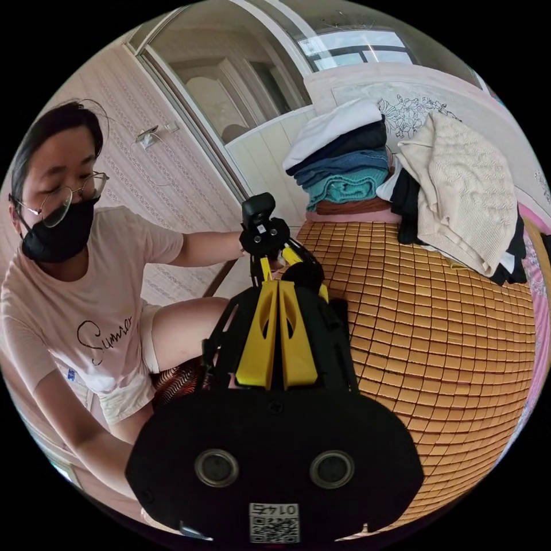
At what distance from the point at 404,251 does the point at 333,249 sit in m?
0.19

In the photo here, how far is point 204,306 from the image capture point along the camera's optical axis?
0.40 metres

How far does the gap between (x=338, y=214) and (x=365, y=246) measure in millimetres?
136

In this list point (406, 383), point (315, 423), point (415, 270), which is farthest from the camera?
point (415, 270)

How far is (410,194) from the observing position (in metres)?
0.24

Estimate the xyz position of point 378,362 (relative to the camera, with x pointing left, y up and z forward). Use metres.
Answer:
(-0.182, -0.145, 0.236)

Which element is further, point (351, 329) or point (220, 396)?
point (351, 329)

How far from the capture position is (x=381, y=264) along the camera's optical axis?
340 mm

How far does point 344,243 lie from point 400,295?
209 mm

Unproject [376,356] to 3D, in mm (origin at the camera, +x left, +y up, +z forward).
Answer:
(-181, -136, 243)

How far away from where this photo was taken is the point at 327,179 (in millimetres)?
367

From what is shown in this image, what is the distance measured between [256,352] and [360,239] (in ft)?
1.46

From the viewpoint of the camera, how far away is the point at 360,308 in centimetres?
30.7

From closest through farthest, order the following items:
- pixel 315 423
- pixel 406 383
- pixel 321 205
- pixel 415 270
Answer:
pixel 315 423 → pixel 406 383 → pixel 415 270 → pixel 321 205

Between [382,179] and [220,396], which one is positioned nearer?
[220,396]

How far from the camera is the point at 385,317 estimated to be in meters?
0.28

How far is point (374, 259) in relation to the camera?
0.36 meters

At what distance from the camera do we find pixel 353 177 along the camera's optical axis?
0.33m

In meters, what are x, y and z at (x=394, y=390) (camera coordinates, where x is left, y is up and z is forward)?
(-0.201, -0.187, 0.196)

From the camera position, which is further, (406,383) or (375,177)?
(375,177)

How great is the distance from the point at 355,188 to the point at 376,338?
1.149 ft

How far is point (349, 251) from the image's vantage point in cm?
40.1

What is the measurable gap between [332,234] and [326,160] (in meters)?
0.22
